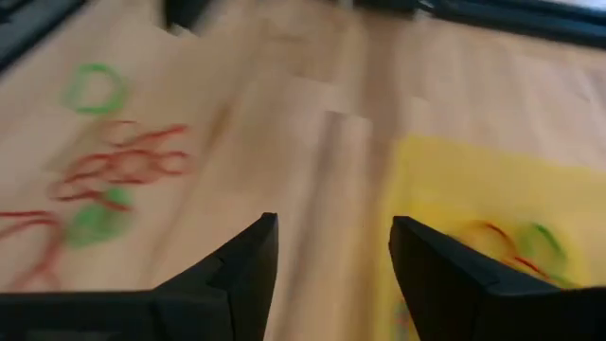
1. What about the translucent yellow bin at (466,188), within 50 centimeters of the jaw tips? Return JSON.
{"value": true}
